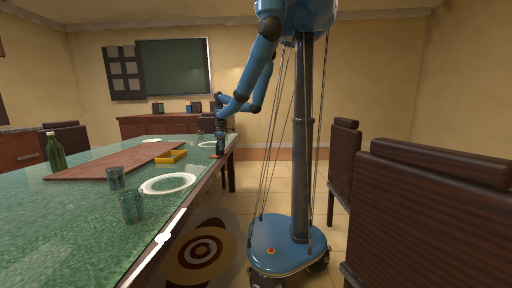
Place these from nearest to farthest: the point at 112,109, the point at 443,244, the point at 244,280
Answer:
the point at 443,244 < the point at 244,280 < the point at 112,109

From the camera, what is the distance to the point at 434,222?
476 mm

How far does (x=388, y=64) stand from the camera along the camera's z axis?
4358 mm

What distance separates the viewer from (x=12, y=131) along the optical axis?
2537 millimetres

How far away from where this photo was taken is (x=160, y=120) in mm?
3126

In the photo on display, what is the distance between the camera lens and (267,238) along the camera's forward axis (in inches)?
49.58

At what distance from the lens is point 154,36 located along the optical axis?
4413 millimetres

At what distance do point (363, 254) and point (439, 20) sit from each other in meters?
5.621

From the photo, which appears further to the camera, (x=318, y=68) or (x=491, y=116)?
(x=318, y=68)

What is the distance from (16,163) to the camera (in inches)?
101.28

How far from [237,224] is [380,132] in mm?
4562

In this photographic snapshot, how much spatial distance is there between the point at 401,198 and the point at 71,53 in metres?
6.858

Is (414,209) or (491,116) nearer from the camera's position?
(414,209)

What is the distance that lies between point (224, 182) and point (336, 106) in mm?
3516

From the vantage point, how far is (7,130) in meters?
2.488

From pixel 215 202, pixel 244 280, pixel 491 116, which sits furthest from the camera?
pixel 491 116

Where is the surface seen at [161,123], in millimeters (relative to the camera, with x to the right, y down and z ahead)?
(-1609, -349, 3137)

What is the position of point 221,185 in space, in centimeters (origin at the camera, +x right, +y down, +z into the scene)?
(-50.9, 61.3, 272.0)

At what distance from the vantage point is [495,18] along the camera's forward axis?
9.747ft

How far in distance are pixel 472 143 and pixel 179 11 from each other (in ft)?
20.383

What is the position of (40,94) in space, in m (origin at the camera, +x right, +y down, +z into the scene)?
(-4.639, -1.066, 3.967)

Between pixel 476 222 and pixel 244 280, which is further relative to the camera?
pixel 244 280

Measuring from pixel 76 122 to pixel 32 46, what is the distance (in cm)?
382.0
